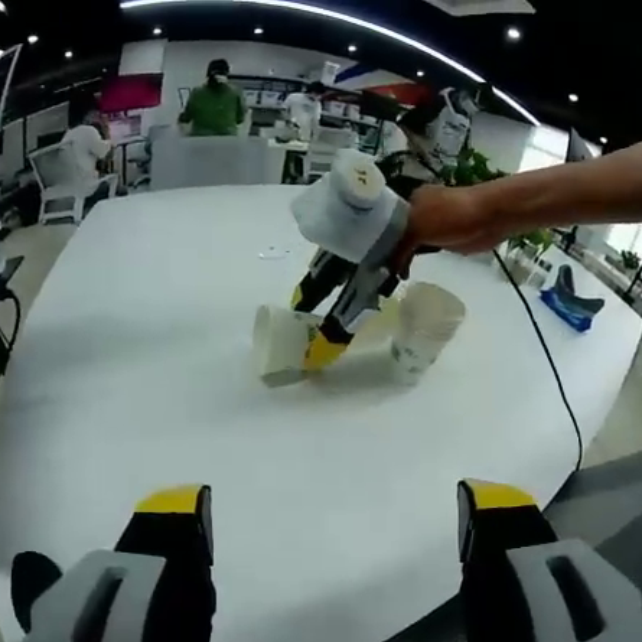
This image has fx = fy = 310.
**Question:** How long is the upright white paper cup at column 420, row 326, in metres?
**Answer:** about 0.102 metres

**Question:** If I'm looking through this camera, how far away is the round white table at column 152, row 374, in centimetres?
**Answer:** about 30.9 centimetres

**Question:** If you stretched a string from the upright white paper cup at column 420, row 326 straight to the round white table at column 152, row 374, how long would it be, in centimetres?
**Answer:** about 30.7 centimetres

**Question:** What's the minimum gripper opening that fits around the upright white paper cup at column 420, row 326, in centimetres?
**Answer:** about 6.7 centimetres

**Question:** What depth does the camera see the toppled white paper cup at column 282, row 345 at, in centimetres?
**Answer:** about 31.2 centimetres

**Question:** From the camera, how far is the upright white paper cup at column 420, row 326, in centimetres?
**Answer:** about 31.6 centimetres

